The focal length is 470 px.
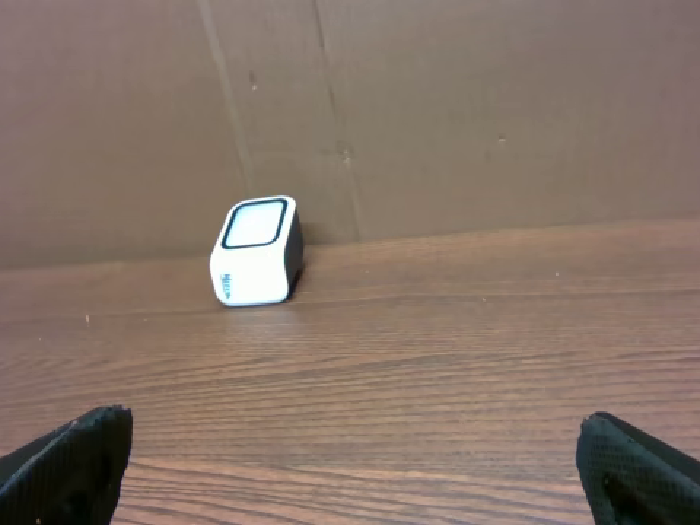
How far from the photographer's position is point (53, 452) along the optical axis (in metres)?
0.073

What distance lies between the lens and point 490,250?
0.557 metres

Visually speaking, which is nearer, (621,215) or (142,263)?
(621,215)

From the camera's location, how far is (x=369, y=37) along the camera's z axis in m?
0.543

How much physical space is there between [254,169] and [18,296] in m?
0.411

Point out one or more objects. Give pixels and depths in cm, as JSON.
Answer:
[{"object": "cardboard wall", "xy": [476, 101], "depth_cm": 54.8}, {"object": "scanner", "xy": [254, 251], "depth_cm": 52.4}]

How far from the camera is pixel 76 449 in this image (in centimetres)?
7.9

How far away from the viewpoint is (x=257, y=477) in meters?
0.321

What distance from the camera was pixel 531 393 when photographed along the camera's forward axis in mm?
344

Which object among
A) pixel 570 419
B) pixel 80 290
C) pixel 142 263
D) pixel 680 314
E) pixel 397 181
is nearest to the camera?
pixel 570 419

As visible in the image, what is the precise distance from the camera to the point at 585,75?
0.509 meters

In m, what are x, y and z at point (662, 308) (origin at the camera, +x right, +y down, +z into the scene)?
(0.270, 0.039, 0.402)

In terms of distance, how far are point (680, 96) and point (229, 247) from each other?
0.518 metres

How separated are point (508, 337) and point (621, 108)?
0.307 m

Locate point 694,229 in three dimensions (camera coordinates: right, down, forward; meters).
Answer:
(0.380, -0.036, 0.513)

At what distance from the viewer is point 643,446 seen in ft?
0.245

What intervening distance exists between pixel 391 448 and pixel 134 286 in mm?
480

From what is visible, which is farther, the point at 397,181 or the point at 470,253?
the point at 397,181
